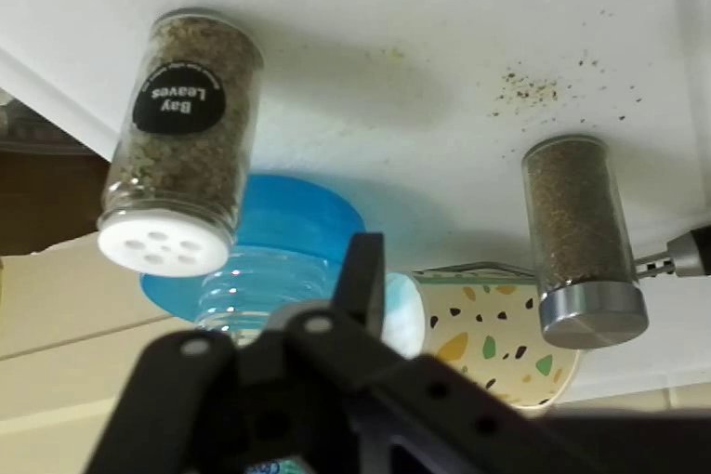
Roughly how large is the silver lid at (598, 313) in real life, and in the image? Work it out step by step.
Real size ≈ 4.2 cm
Edges: (541, 322), (645, 307)
Apparent size = √((645 - 541)² + (322 - 307)²) = 105 px
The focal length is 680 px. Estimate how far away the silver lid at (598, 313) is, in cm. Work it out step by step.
Distance = focal length · real size / apparent size = 680 · 4.2 / 105 = 27.2 cm
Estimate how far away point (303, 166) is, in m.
0.333
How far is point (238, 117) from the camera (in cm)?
23.3
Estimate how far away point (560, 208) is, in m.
0.300
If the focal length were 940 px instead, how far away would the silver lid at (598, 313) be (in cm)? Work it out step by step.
Distance = focal length · real size / apparent size = 940 · 4.2 / 105 = 37.6 cm
